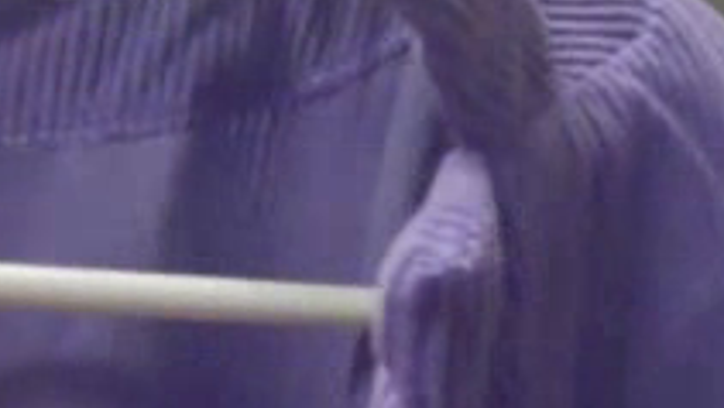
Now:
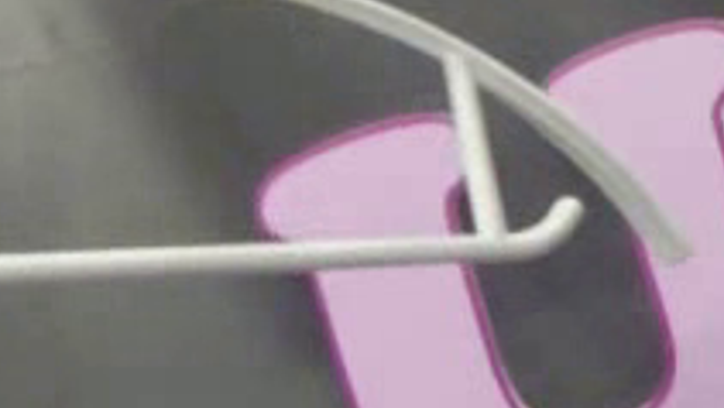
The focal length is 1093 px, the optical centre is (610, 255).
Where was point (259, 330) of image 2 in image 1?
hidden
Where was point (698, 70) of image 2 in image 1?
out of view
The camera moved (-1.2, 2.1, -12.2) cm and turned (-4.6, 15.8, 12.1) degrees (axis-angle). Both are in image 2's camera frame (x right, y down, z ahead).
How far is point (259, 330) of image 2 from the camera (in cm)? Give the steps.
Same point in image 1: hidden, so can't triangulate
Depth ≈ 61.2 cm
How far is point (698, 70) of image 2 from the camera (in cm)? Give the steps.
Same point in image 1: out of view, so can't triangulate
Depth ≈ 57.5 cm
